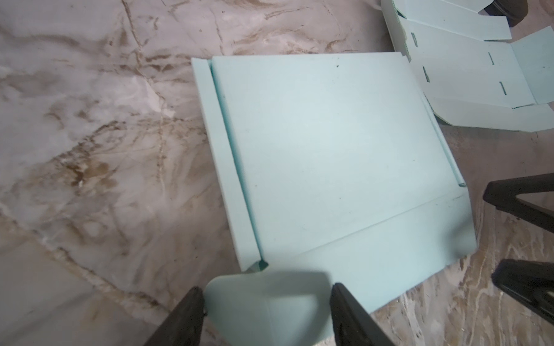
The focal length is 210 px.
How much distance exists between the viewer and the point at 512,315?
0.624ft

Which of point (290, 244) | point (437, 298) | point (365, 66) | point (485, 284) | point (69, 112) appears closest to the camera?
point (290, 244)

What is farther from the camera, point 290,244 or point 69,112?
point 69,112

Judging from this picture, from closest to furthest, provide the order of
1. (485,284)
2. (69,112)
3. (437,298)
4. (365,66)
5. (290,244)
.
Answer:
(290,244) < (69,112) < (365,66) < (437,298) < (485,284)

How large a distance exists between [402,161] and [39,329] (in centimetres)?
20.5

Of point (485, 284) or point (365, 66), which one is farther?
point (485, 284)

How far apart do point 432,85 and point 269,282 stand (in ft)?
0.886

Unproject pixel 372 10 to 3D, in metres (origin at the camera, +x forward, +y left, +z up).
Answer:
(0.248, -0.107, 0.171)

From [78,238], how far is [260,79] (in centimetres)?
12.3

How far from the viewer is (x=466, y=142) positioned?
0.238 m

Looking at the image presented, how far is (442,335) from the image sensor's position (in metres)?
0.160

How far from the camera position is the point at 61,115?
114 millimetres

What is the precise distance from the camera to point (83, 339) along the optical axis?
0.298 feet

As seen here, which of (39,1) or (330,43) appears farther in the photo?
(330,43)

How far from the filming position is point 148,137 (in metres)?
0.126

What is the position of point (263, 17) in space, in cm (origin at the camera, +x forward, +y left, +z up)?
(18.8, 1.3, 12.8)

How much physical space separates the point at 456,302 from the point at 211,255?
0.198 m

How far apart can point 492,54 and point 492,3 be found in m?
0.102

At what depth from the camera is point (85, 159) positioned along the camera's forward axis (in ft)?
0.366

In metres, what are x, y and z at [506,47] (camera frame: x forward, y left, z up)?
(0.325, -0.328, 0.168)

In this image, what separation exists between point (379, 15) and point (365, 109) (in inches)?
7.18

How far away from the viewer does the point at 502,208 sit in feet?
0.529

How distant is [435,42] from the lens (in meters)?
0.271
